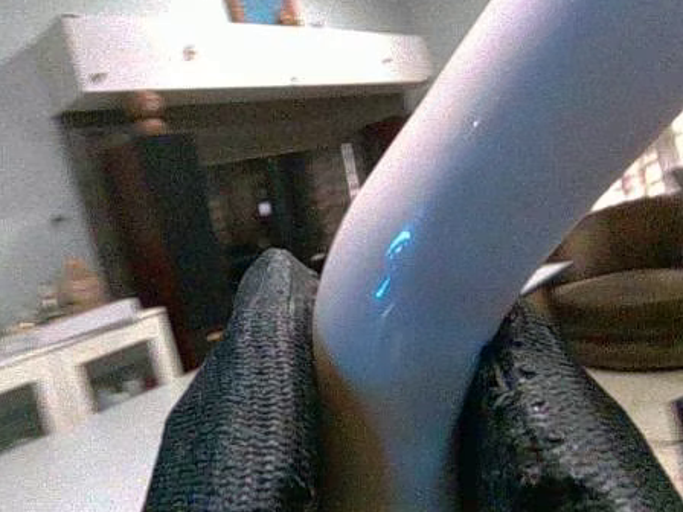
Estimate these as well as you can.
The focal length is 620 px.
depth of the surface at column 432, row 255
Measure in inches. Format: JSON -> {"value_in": 2.6}
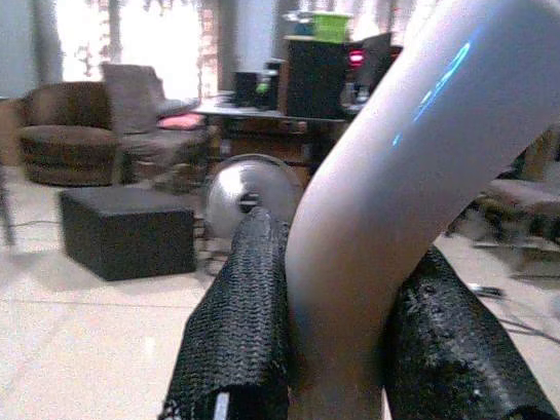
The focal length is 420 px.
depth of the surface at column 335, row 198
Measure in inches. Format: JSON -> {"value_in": 2.5}
